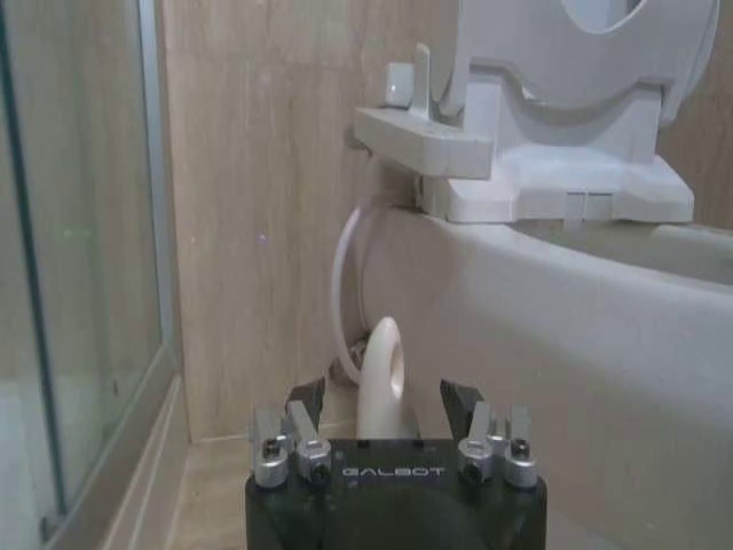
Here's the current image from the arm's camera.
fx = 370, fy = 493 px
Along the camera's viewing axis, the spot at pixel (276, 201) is 68.2 centimeters out.
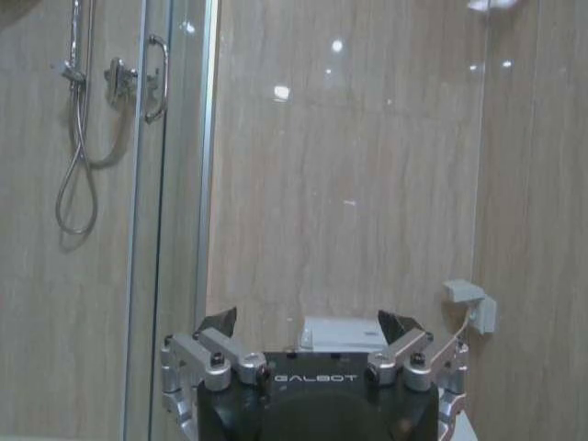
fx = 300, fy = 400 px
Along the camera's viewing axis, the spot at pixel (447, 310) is 116.9 centimeters out.
